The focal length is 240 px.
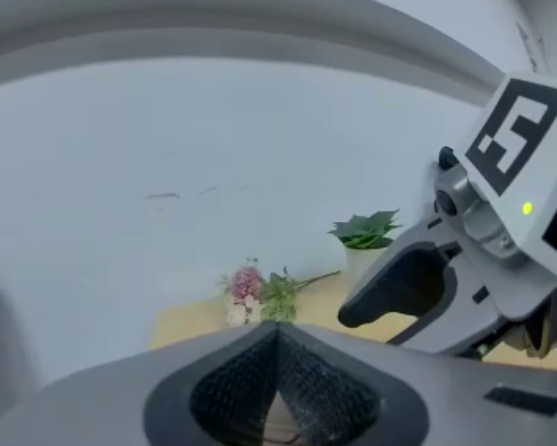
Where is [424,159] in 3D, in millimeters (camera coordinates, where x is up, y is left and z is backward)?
(224, -534, -773)

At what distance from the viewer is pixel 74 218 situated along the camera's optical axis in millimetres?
421

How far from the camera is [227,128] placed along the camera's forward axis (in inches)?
20.64

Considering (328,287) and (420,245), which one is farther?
(328,287)

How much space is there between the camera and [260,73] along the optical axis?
21.17 inches

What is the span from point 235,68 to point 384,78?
0.512m

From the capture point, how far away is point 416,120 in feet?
2.454

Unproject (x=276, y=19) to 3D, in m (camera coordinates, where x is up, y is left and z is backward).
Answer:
(0.570, 0.004, -0.535)

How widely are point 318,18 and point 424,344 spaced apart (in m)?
0.793

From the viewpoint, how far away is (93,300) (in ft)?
1.466

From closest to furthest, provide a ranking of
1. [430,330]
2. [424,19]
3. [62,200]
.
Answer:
[430,330], [62,200], [424,19]

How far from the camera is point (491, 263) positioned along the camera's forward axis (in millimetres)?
92

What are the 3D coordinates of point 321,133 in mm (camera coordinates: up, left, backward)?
(244, -119, -613)

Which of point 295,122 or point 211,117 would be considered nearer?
point 211,117

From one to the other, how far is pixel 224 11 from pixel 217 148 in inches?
15.15

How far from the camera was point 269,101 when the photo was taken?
1.816ft

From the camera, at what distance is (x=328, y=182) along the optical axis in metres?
0.630

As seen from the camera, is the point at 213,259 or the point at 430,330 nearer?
the point at 430,330

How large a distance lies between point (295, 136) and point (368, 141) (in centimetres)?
25.1

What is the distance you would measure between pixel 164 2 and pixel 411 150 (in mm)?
864

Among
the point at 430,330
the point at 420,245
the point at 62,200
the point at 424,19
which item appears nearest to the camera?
the point at 430,330

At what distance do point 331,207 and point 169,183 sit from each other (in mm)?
417

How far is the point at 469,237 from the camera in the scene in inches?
4.11
